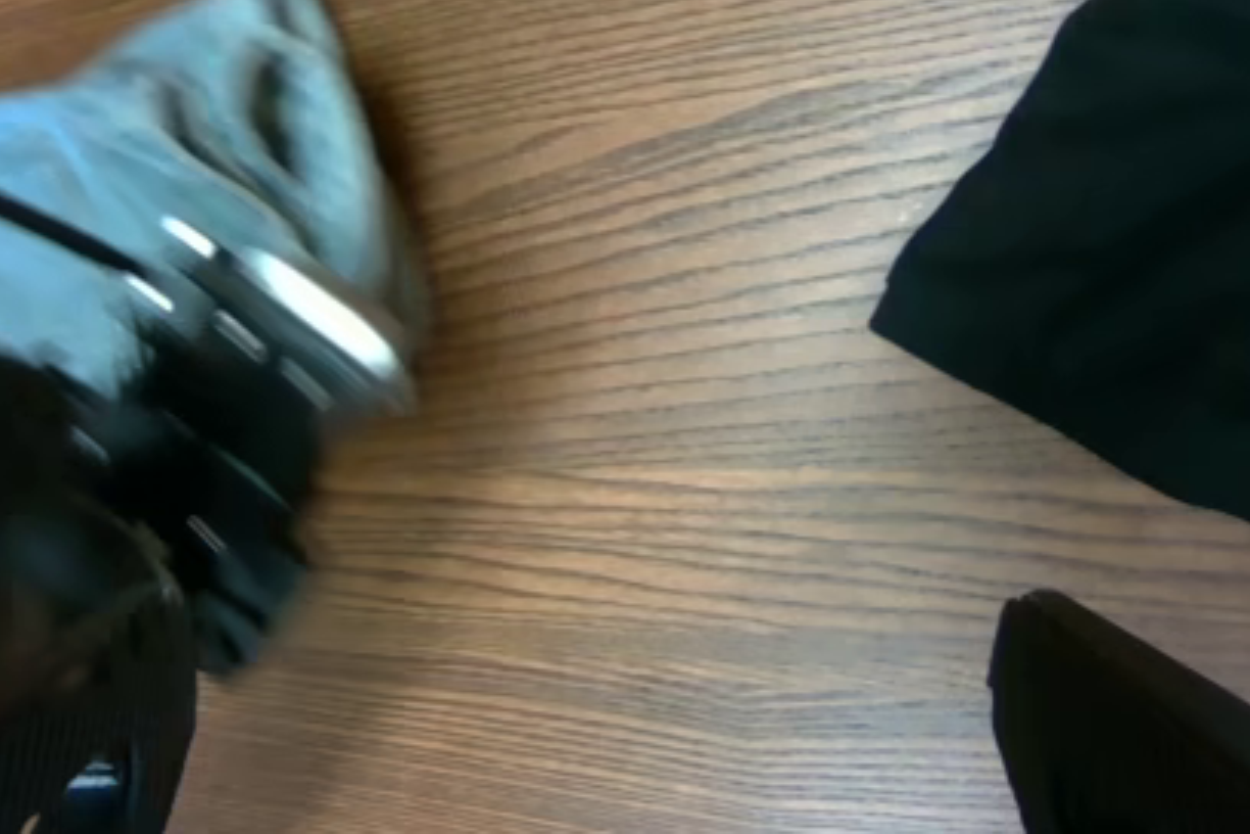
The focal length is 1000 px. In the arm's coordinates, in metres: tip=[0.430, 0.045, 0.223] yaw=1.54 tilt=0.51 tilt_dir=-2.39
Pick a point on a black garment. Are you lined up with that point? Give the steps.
Black garment: at (1128, 283)
Spot straight below the gripper: (870, 343)
Offset right in the picture: about 0.069 m
Offset up in the picture: about 0.021 m
Picture right, in the arm's axes = (cos(yaw), sin(yaw)) = (cos(1.54), sin(1.54)) = (0.031, 1.000)
Picture up, in the arm's axes = (-sin(yaw), cos(yaw)) = (-1.000, 0.031)
Move = offset right * picture right + offset up * picture up = 0.069 * (0.031, 1.000) + 0.021 * (-1.000, 0.031) = (-0.019, 0.070) m
New position = tip + move = (0.430, 0.045) + (-0.019, 0.070) = (0.411, 0.115) m
Length of the move = sqrt((-0.019)^2 + 0.070^2) = 0.073 m
Lined up (within 0.02 m)? 0.073 >= 0.02, so no
